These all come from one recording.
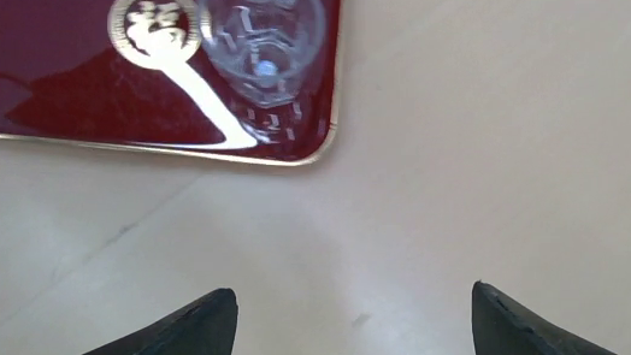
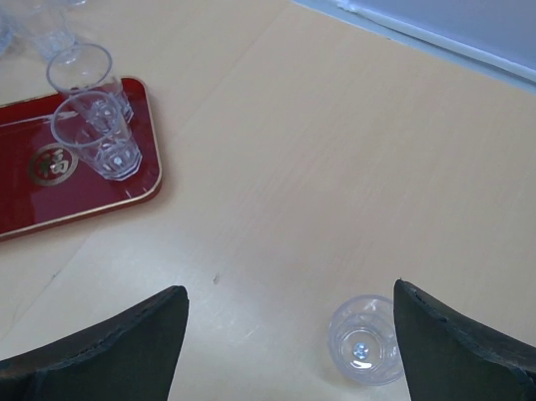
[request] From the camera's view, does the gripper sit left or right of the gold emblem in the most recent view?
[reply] right
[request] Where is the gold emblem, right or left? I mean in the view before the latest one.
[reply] left
